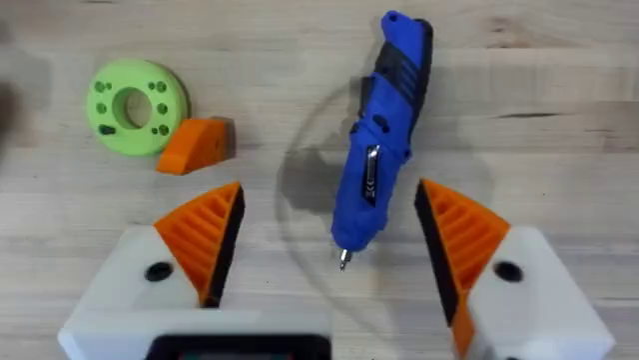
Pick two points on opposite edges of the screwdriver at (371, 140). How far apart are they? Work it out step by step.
Actual size: about 5.4 cm
Edges: (350, 135), (411, 151)
Size in the image = sqrt((411 - 350)^2 + (151 - 135)^2) = 63 px
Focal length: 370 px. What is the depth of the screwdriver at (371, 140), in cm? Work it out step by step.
Depth = focal length * actual size / size in the image = 370 * 5.4 / 63 = 31.7 cm
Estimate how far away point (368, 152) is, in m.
0.301
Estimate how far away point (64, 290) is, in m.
0.386
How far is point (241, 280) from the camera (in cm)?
37.1
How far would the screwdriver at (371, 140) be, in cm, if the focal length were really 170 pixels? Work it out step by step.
Depth = focal length * actual size / size in the image = 170 * 5.4 / 63 = 14.6 cm
